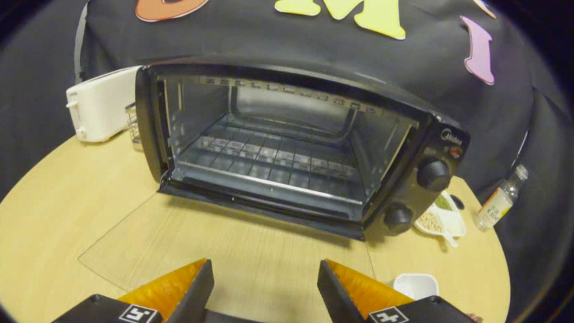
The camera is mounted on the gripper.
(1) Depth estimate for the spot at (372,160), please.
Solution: 256 millimeters
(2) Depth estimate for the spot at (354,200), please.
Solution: 247 millimeters
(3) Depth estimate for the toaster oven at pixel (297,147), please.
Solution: 352 millimeters
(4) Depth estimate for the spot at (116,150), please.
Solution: 324 millimeters
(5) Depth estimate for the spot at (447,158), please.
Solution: 164 millimeters
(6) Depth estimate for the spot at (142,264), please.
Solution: 164 millimeters
